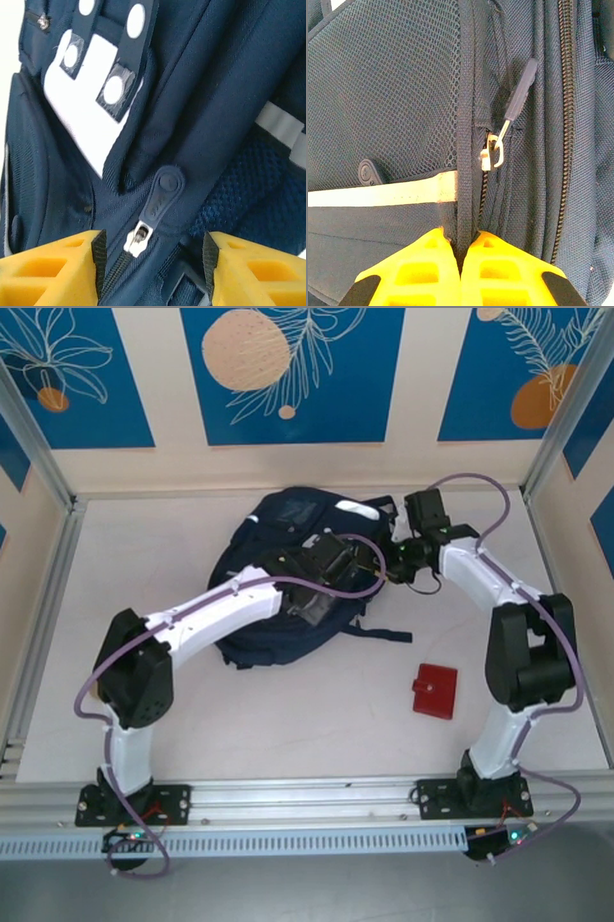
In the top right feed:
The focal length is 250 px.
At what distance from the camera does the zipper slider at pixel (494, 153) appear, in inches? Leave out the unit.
3.8

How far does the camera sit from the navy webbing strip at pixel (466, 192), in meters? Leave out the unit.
0.088

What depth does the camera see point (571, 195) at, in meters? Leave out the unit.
0.120

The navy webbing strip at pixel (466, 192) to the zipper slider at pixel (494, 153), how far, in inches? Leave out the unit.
0.8

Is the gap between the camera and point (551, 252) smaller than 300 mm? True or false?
true

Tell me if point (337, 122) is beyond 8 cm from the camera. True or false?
true

